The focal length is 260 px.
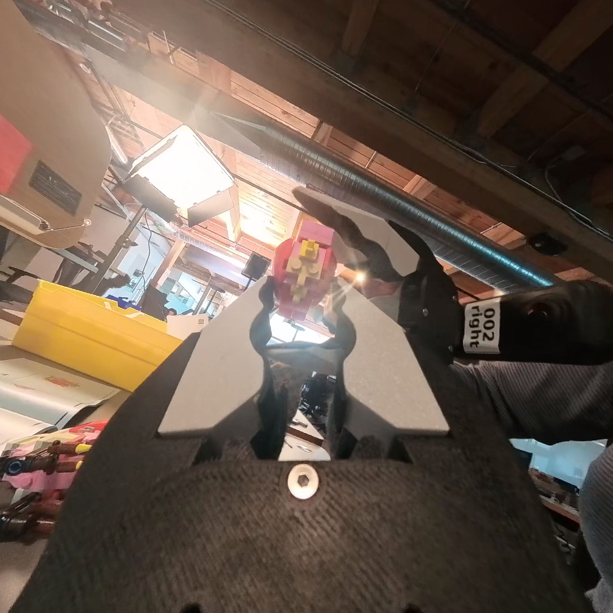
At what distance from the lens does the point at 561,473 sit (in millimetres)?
3733

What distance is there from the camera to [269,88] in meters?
2.203

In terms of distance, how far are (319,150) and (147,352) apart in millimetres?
2576

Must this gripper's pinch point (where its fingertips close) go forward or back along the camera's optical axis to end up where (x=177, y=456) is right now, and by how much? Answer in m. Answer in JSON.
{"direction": "back", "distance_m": 0.095}

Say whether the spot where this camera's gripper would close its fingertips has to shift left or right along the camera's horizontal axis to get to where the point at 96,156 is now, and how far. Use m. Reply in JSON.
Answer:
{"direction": "left", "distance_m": 0.347}

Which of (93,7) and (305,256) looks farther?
(93,7)

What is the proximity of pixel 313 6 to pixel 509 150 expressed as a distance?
6.815 ft

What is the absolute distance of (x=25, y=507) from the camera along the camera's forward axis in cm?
12.5

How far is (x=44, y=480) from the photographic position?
13.9 cm

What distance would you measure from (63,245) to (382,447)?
51.1 centimetres

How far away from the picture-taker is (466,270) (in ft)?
9.597

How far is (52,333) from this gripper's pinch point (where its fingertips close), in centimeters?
44.7

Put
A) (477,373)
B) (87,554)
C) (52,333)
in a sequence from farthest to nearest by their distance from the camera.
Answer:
(52,333), (477,373), (87,554)

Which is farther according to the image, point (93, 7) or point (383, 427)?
point (93, 7)

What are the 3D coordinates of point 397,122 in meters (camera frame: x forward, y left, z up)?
(2.172, -0.764, 1.555)

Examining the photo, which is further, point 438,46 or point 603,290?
point 438,46

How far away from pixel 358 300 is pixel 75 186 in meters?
0.502

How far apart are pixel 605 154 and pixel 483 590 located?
11.662 feet

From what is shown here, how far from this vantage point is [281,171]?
2.621 metres

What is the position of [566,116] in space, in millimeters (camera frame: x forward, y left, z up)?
(2038, -2064, 1509)

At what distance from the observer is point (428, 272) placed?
0.625 ft

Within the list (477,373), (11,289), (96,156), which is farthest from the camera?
(11,289)

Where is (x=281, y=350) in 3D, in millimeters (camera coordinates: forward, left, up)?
(129, 13, -22)

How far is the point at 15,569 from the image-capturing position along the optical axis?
0.108 m

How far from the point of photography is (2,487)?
0.142 metres

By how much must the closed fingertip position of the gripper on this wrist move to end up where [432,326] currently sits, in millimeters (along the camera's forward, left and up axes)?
(35, -92, -29)

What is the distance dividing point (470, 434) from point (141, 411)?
0.083 meters
